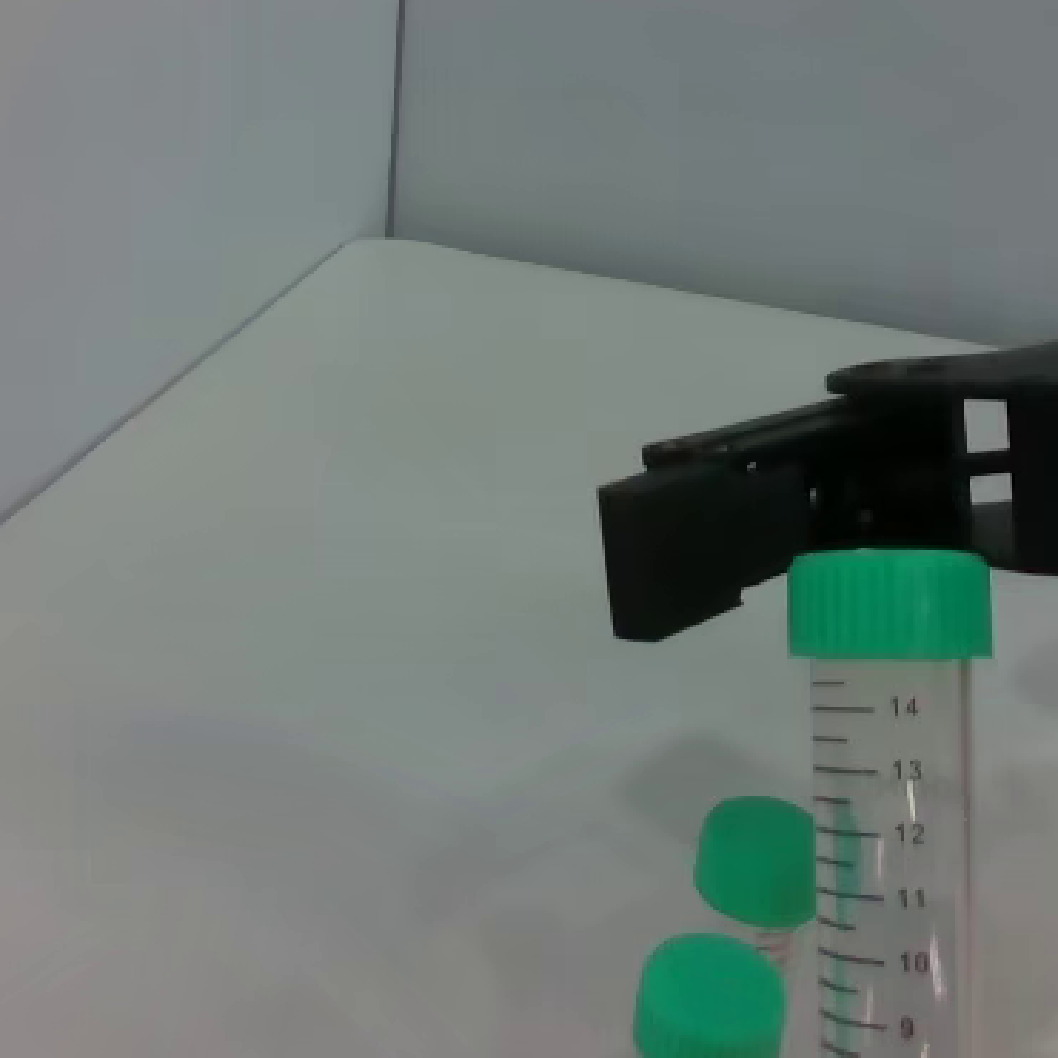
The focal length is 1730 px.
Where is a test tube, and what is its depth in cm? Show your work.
Pixel: (708, 1002)
Endpoints: (634, 1034), (775, 1056)
Size in the image = √((775 − 634)² + (1056 − 1034)²) = 143 px
True size ≈ 1.9 cm
Depth = focal length × true size ÷ size in the image = 1730 × 1.9 ÷ 143 = 23.0 cm
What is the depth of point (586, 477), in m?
0.627
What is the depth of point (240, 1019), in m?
0.385
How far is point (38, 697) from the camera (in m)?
0.481
